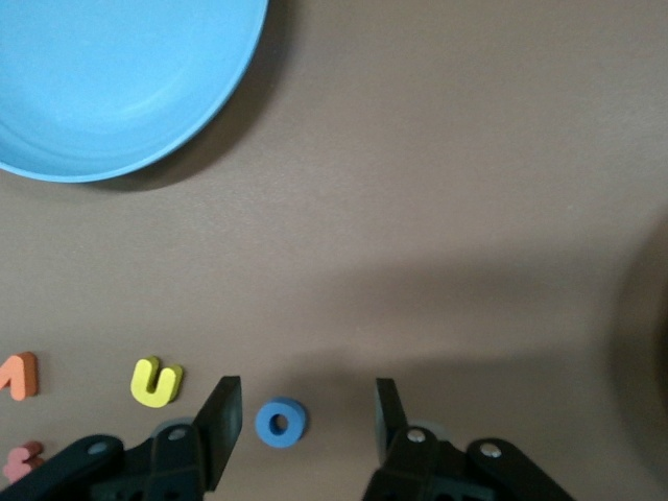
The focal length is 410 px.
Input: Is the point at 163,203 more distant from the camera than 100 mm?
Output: Yes.
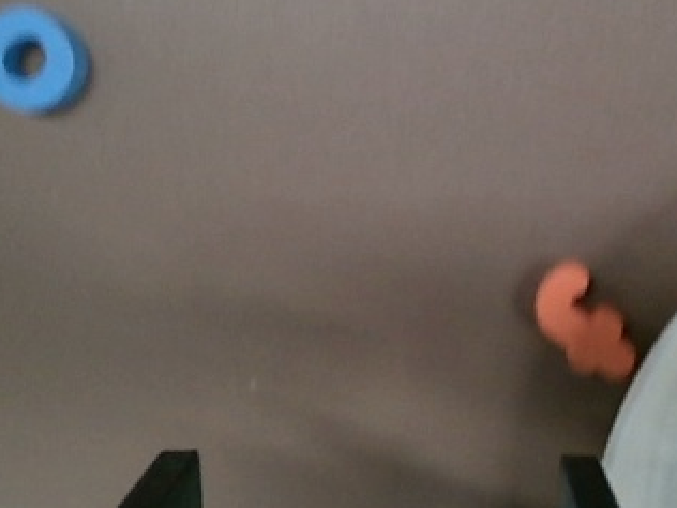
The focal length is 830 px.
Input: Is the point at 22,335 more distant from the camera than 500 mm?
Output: No.
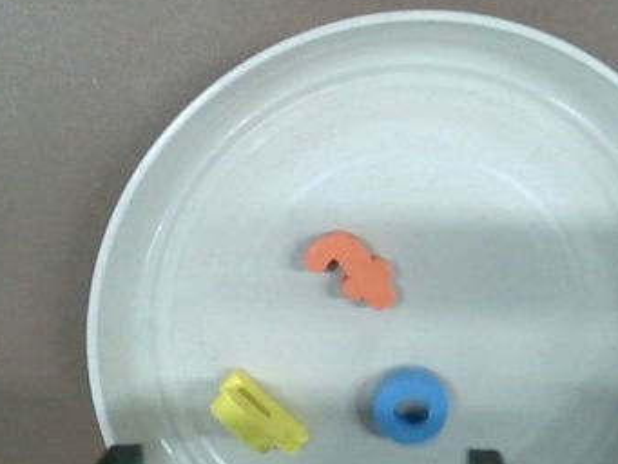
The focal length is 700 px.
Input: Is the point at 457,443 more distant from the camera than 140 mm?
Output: Yes.
